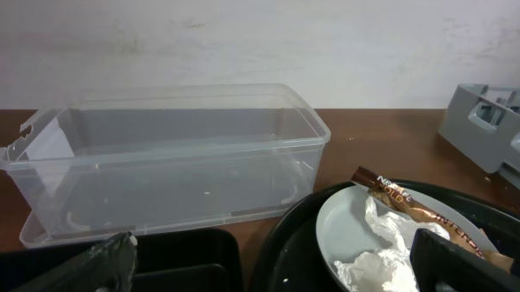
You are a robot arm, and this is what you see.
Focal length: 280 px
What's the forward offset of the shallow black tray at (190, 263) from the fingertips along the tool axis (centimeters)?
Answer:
12.4 cm along the approach axis.
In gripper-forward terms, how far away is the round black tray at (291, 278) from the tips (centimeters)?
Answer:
11.7 cm forward.
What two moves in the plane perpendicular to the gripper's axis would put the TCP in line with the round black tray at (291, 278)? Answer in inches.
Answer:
To line the gripper up with the round black tray at (291, 278) in its own frame, it should move 0.6 in to the right and 6.4 in down.
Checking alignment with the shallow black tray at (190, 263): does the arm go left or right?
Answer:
It's left for the shallow black tray at (190, 263).
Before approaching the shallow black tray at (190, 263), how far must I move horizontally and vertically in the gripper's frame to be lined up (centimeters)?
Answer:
The gripper should go 8.3 cm to the left and 15.2 cm down.
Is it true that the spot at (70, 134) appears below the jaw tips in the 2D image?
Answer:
No.
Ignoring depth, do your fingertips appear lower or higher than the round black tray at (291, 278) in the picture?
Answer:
The fingertips are higher in the picture.
